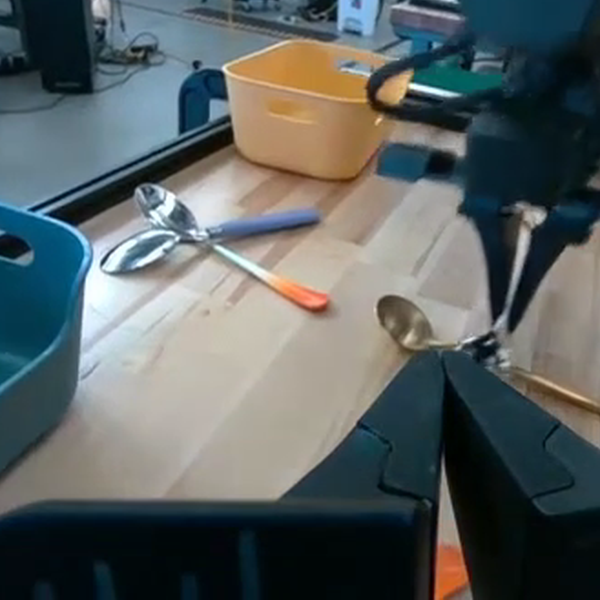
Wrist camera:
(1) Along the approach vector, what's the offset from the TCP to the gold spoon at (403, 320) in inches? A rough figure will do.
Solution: 9
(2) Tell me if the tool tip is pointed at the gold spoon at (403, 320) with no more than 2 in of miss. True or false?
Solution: False.
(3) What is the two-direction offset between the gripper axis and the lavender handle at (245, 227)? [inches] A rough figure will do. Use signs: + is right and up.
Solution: (-5, -2)
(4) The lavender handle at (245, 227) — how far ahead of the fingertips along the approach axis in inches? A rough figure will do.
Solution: 13
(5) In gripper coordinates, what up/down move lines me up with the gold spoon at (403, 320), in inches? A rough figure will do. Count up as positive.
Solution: -3
